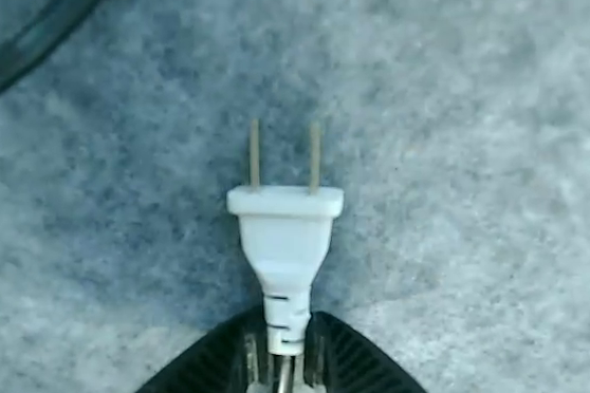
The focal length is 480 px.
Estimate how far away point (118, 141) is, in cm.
10.7
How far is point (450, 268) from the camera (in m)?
0.120
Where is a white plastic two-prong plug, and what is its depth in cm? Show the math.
Position in the image: (284, 220)
Endpoints: (240, 224), (328, 248)
Apparent size = sqrt((328 - 240)**2 + (248 - 224)**2) = 91 px
True size ~ 2.0 cm
Distance = focal length * true size / apparent size = 480 * 2.0 / 91 = 10.5 cm
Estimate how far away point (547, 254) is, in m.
0.121
